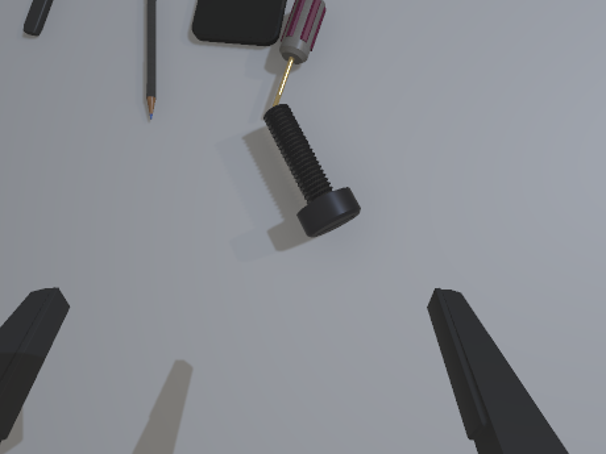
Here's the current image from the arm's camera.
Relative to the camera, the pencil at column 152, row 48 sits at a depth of 29.3 cm.
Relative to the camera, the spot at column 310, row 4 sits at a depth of 26.4 cm.
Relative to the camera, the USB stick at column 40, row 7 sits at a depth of 31.2 cm.
